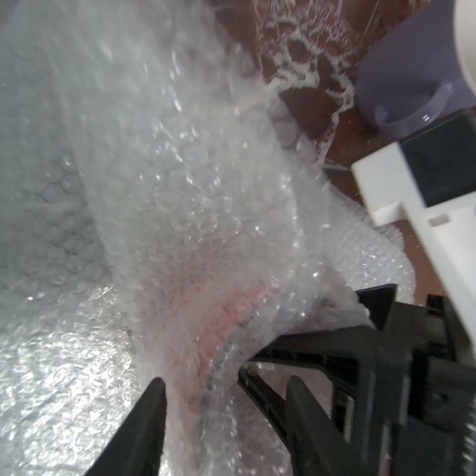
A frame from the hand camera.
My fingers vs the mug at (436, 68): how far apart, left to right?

right: 6.3 in

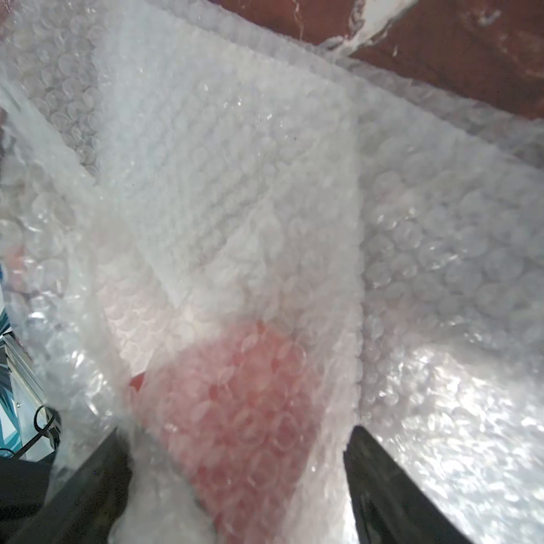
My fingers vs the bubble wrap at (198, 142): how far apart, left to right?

left: 0.8 in

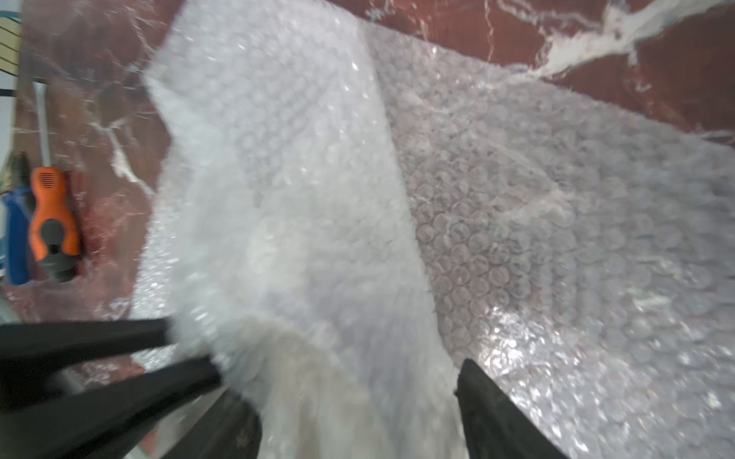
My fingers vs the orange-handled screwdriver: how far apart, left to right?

left: 12.1 in

